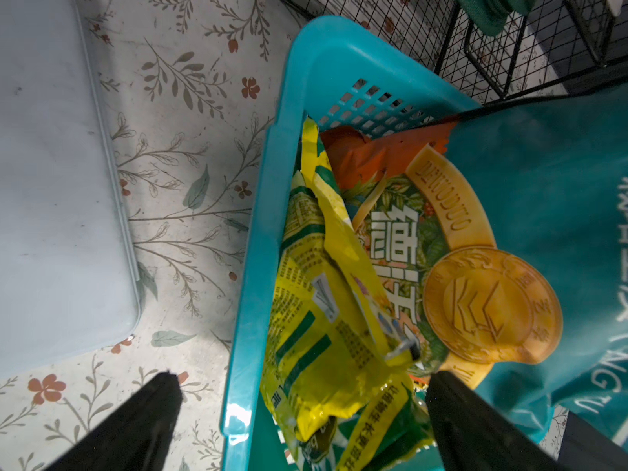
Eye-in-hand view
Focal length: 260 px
Would you say pixel (429, 338) lies more than 6cm from where the camera is?
Yep
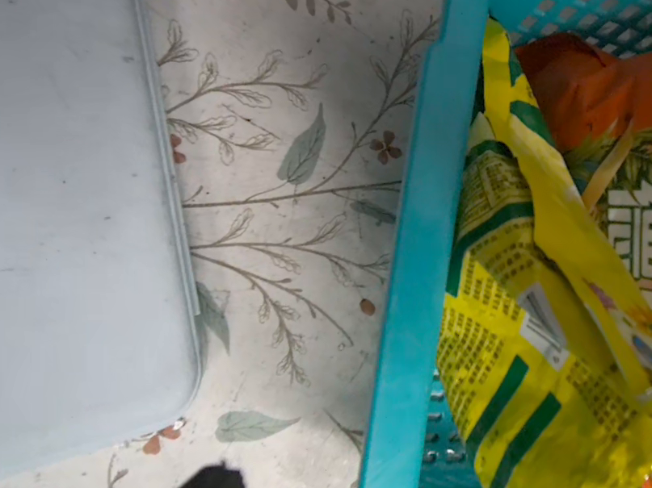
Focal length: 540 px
Would you say pixel (624, 227) lies more than 20cm from where the camera is?
Nope
